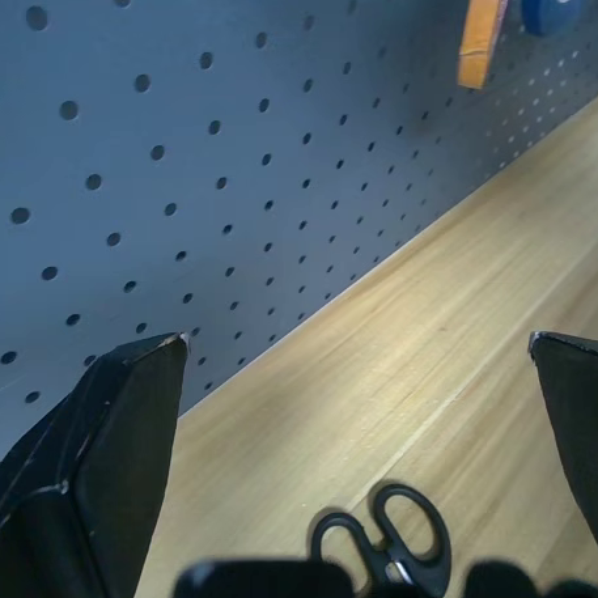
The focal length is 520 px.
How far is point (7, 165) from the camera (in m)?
0.14
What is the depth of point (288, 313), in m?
0.31
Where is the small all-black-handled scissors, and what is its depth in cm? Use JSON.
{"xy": [428, 572], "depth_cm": 23.4}
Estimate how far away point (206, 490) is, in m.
0.26
